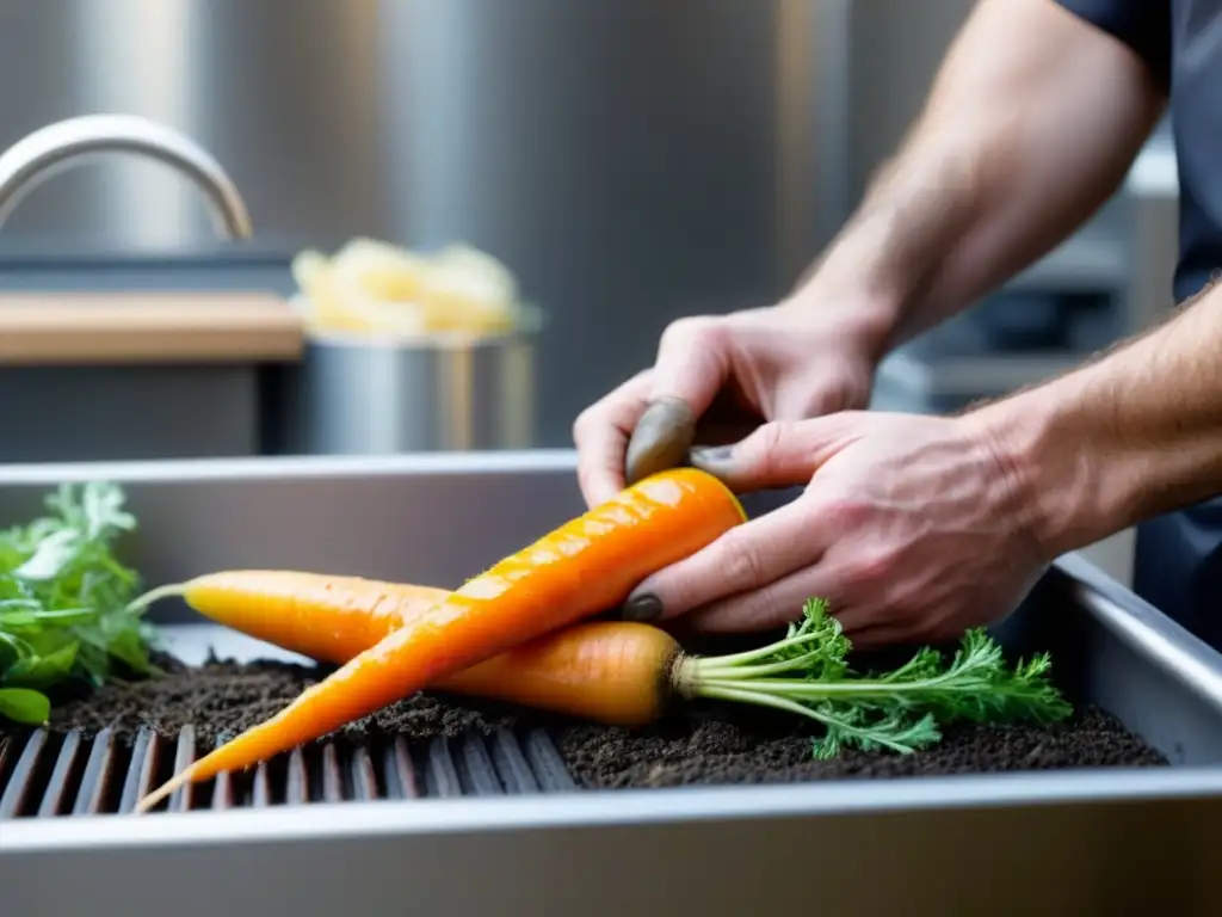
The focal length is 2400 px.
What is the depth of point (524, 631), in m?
0.909
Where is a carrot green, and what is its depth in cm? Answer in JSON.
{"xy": [881, 695], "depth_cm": 86.1}
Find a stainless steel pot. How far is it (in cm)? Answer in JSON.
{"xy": [409, 394], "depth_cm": 180.4}
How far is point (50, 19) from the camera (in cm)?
218.7
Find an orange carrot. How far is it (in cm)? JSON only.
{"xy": [499, 610], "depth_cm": 90.1}
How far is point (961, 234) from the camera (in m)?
1.168
